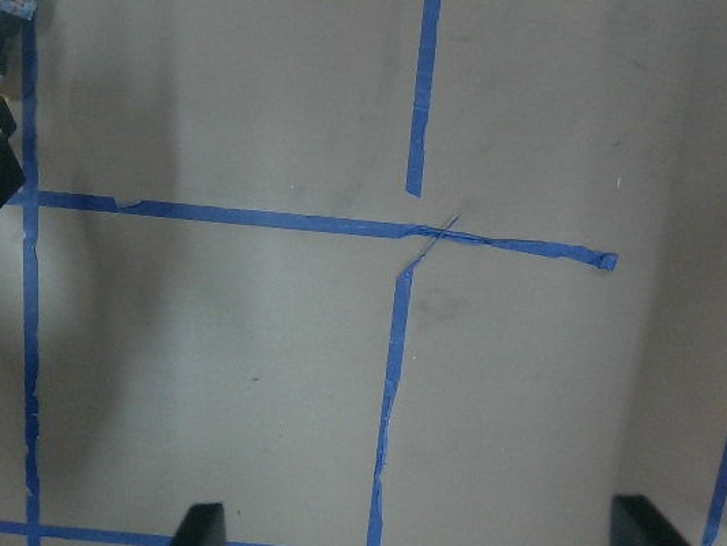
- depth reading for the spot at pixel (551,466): 0.44 m.
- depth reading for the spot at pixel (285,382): 0.43 m.
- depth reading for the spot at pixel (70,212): 0.41 m.
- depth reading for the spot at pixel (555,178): 0.40 m.
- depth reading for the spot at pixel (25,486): 0.45 m.
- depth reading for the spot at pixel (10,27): 0.38 m.
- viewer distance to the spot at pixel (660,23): 0.38 m.
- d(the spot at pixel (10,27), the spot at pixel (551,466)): 0.45 m.
